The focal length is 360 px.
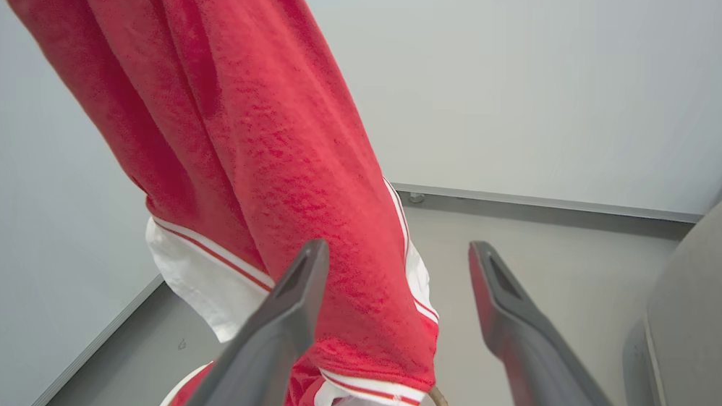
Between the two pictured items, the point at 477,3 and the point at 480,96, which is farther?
the point at 480,96

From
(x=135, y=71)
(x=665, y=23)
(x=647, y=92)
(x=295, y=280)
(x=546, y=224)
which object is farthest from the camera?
(x=546, y=224)

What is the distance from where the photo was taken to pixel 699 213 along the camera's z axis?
1.830ft

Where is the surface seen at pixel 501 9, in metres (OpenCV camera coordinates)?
(0.203, -0.279, 0.507)

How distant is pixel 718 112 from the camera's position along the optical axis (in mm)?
467

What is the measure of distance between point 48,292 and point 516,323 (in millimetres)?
638

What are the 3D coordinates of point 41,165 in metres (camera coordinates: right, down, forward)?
(-0.417, -0.049, 0.480)

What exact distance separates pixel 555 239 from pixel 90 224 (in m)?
0.797

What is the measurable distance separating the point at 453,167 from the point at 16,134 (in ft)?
2.152

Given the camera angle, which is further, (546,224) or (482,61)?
(546,224)

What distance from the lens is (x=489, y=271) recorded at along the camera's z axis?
90mm

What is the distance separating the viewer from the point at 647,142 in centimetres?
52.9

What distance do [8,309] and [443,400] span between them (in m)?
0.550

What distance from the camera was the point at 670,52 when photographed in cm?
45.2

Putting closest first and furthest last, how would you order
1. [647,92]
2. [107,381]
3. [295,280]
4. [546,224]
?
[295,280] → [647,92] → [107,381] → [546,224]

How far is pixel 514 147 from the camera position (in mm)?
623

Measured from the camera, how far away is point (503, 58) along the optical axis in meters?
0.546

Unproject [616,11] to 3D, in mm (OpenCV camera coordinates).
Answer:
(342, -258, 453)

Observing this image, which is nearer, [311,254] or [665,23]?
[311,254]

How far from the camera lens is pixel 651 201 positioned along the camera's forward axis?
58.0 cm

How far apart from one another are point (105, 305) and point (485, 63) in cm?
71.5

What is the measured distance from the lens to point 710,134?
0.487 metres

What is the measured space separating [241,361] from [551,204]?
0.711 metres
